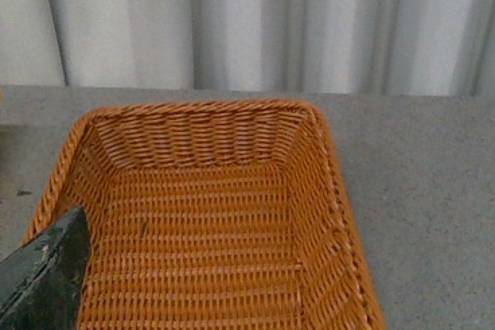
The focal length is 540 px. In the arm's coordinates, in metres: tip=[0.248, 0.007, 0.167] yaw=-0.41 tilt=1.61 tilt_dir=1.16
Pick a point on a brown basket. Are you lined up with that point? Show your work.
Brown basket: pixel (229, 302)
Going straight down, the gripper lands: below the image
Error right in the image: about -0.034 m
Error up in the image: about 0.212 m
Image right, in the arm's axes = (cos(yaw), sin(yaw)) = (cos(-0.41), sin(-0.41)) = (0.917, -0.399)
Image up, in the arm's axes = (-sin(yaw), cos(yaw)) = (0.399, 0.917)
Move = error right * image right + error up * image up = -0.034 * (0.917, -0.399) + 0.212 * (0.399, 0.917) = (0.053, 0.208) m
New position = tip + move = (0.248, 0.007) + (0.053, 0.208) = (0.301, 0.215) m
Length of the move = sqrt(0.053^2 + 0.208^2) = 0.215 m
Lined up (within 0.02 m)? 0.215 >= 0.02, so no
